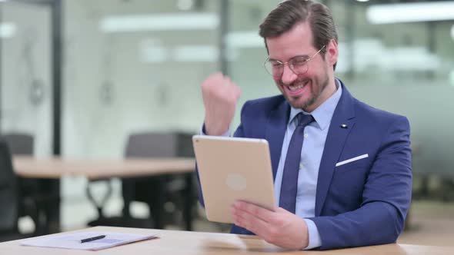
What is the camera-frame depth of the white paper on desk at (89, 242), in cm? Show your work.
Opposite edges: (26, 239), (152, 239)
True size parallel to the image plane ≈ 33.9 cm
Size in pixels = 152 - 26 = 126 px
Focal length ≈ 1230 px
Distance from the camera = focal length · true size / size in pixels = 1230 · 33.9 / 126 = 330.9 cm
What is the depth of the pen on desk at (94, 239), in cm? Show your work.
Opposite edges: (80, 241), (105, 236)
True size parallel to the image plane ≈ 7.0 cm
Size in pixels = √((105 - 80)² + (241 - 236)²) = 25 px
Distance from the camera = focal length · true size / size in pixels = 1230 · 7.0 / 25 = 344.4 cm
